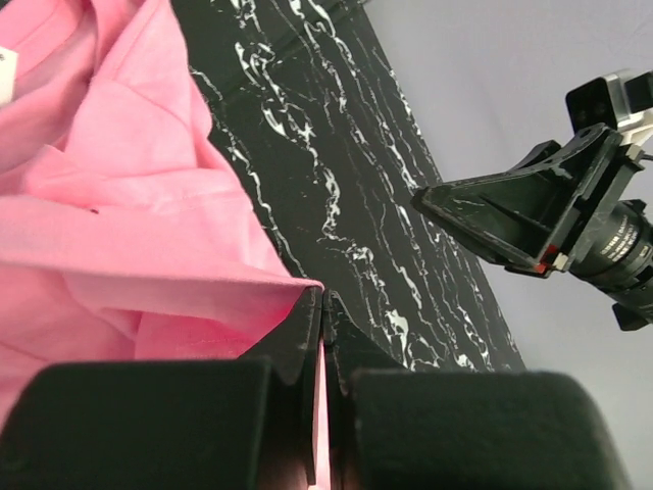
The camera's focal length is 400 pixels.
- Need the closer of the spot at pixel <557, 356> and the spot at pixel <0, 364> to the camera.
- the spot at pixel <0, 364>
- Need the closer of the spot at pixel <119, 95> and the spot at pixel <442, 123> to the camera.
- the spot at pixel <119, 95>
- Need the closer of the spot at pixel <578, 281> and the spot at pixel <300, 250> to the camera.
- the spot at pixel <300, 250>
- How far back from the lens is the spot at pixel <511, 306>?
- 64.6 cm
